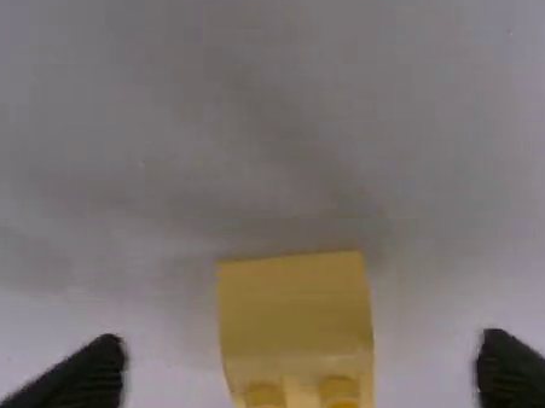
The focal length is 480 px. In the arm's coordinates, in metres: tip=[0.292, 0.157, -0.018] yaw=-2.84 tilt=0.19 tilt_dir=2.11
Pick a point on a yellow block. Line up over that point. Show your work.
Yellow block: at (295, 314)
Spot straight below the gripper: (304, 359)
Gap right in the image ≈ -0.002 m
Gap up in the image ≈ 0.008 m
Image right, in the arm's axes = (cos(yaw), sin(yaw)) = (cos(-2.84), sin(-2.84)) = (-0.955, -0.297)
Image up, in the arm's axes = (-sin(yaw), cos(yaw)) = (0.297, -0.955)
Move = gap right · image right + gap up · image up = -0.002 · (-0.955, -0.297) + 0.008 · (0.297, -0.955) = (0.004, -0.007) m
Goal = tip + move = (0.292, 0.157) + (0.004, -0.007) = (0.296, 0.150) m
Length of the move = √(0.004² + (-0.007)²) = 0.008 m
Lined up to begin with (within 0.02 m)? 0.008 < 0.02, so yes
